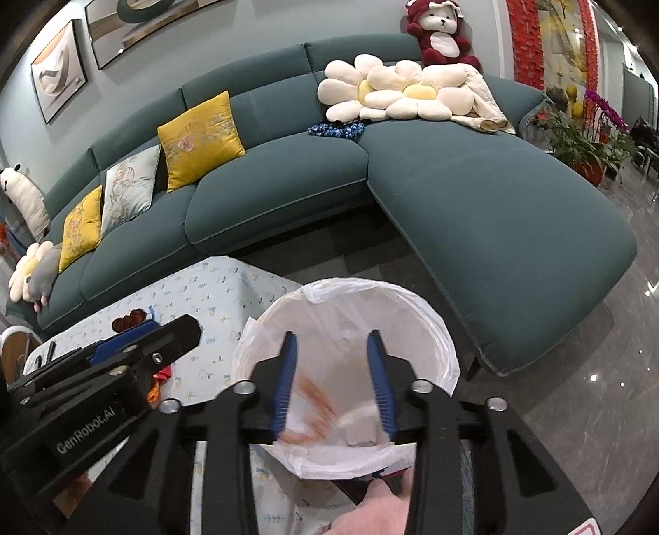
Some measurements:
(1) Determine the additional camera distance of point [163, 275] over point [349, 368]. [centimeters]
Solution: 43.5 cm
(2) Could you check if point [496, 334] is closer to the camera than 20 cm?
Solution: no
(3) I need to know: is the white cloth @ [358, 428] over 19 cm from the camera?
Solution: yes
